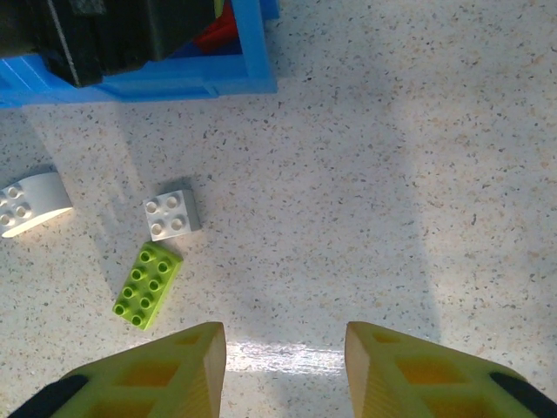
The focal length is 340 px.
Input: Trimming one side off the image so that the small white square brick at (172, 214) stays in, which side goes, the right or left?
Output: right
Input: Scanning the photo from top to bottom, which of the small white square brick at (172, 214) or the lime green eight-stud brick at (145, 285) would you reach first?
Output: the small white square brick
